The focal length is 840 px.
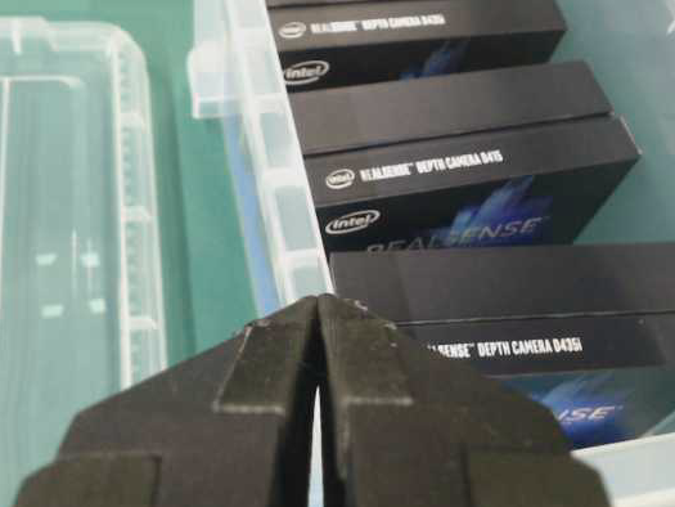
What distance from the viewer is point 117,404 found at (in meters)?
0.090

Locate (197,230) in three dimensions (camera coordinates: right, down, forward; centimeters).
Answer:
(-7.3, -1.2, 43.6)

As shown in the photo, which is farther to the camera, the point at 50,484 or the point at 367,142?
the point at 367,142

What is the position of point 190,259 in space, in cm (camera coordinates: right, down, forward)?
(-7.5, 0.3, 42.7)

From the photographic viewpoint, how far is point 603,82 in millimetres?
376

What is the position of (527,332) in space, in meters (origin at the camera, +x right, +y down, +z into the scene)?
(0.068, 0.028, 0.298)

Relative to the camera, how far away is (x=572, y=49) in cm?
39.1

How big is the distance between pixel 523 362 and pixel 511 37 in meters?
0.161

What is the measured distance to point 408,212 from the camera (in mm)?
338

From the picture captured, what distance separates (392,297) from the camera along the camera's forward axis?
0.982 ft

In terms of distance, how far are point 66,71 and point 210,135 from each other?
0.092 meters

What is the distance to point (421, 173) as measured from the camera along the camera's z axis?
1.080ft

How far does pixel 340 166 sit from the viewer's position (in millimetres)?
325

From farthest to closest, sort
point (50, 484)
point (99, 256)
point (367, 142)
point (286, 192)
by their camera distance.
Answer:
point (99, 256), point (367, 142), point (286, 192), point (50, 484)

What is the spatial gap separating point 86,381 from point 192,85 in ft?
0.596

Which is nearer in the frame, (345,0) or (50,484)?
(50,484)

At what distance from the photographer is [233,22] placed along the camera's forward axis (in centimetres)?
29.7

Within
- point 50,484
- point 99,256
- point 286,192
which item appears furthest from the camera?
point 99,256

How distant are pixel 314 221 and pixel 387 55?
0.137 m

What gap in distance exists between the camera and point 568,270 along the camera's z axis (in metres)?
0.315

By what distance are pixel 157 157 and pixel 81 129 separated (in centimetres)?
4.5

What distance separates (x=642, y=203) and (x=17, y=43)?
346mm

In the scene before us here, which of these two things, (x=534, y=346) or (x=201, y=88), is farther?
(x=201, y=88)
